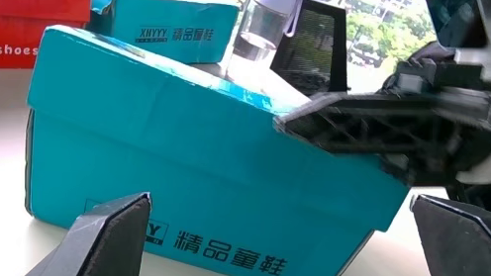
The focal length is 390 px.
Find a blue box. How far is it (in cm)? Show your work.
Location: (255, 206)
Endpoints: (30, 115), (388, 225)
Size in pixels = √((388 − 30)² + (225 − 115)²) = 375 px
Physical size ≈ 19.2 cm
Distance from the camera = focal length × physical size ÷ size in pixels = 390 × 19.2 ÷ 375 = 20.0 cm
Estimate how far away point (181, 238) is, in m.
0.227
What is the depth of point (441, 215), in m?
0.093
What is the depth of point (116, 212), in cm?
8.1
